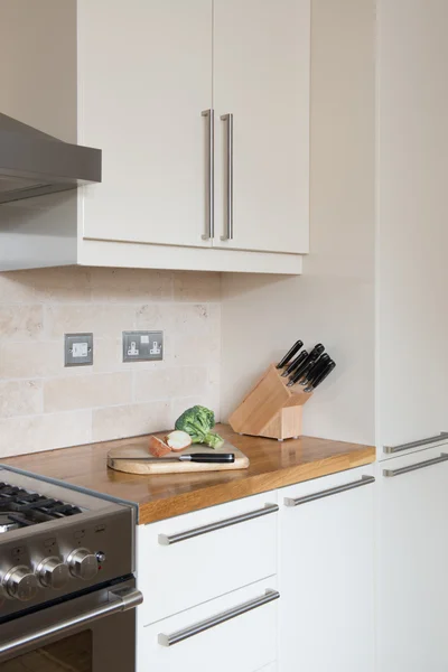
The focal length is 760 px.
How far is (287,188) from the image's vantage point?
7.23 feet

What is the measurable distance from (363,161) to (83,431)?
1091 millimetres

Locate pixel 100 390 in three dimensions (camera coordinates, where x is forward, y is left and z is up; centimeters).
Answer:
(219, 35, -16)

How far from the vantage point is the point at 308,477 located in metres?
1.92

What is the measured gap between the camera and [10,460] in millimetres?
1935

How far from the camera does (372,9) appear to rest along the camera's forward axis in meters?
2.12

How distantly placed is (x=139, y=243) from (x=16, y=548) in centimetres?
80

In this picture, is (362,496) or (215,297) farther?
(215,297)

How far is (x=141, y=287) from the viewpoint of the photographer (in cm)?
229

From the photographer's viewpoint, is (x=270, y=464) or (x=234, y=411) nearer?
(x=270, y=464)

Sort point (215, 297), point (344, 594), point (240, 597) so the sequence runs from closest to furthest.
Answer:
1. point (240, 597)
2. point (344, 594)
3. point (215, 297)

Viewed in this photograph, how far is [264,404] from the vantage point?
7.36 feet

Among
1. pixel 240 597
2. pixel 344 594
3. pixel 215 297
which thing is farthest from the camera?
pixel 215 297

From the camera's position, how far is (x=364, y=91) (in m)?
2.13

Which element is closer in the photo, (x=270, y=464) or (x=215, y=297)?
(x=270, y=464)

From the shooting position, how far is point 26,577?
4.17 feet

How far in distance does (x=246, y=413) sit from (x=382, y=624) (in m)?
0.72

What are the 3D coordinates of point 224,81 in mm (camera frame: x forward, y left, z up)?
(2006, -1, 669)

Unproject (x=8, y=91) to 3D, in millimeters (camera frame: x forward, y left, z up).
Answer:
(1859, 525, 595)

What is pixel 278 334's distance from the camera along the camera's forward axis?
2361 mm

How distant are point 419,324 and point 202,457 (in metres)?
0.88

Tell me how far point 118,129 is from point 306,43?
79cm

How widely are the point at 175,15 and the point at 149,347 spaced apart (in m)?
0.94
